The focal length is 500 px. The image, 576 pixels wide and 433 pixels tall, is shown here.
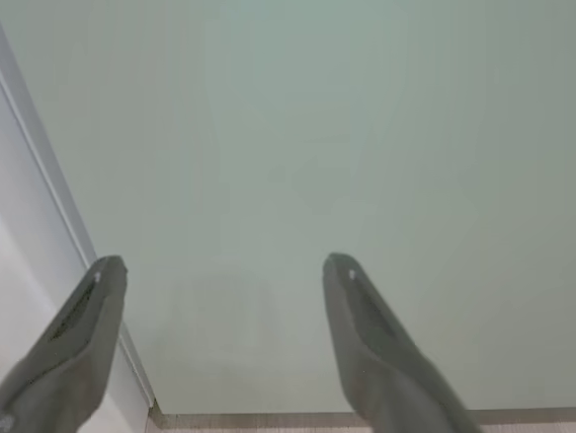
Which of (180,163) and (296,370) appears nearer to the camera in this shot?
(180,163)

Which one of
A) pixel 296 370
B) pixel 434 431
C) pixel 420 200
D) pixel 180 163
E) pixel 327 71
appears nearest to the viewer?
pixel 434 431

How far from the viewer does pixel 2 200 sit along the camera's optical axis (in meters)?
0.24

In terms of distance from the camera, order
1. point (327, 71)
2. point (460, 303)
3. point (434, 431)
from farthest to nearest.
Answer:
1. point (460, 303)
2. point (327, 71)
3. point (434, 431)

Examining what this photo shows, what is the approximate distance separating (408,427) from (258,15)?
6.46 inches

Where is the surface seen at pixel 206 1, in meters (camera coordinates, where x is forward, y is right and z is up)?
(0.188, -0.031, 0.082)

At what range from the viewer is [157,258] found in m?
0.29

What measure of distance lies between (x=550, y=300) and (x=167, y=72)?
10.94 inches

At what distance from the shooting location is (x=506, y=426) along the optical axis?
0.53m

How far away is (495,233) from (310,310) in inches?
4.71

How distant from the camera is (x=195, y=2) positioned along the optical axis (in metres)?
0.19

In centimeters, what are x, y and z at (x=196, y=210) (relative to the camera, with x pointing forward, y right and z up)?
(26.1, -4.8, 0.3)

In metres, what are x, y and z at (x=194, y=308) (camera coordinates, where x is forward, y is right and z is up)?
(0.322, -0.061, -0.062)

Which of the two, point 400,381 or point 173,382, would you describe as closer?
point 400,381

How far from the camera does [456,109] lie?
231mm

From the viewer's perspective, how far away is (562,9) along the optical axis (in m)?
0.20

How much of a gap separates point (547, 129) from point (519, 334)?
176 mm

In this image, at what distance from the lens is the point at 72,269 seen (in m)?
0.29

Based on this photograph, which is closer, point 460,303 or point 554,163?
point 554,163

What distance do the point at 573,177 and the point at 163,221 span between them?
0.21 metres

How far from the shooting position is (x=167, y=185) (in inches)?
9.77

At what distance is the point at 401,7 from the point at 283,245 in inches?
5.43

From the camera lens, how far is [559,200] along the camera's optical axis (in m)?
0.28
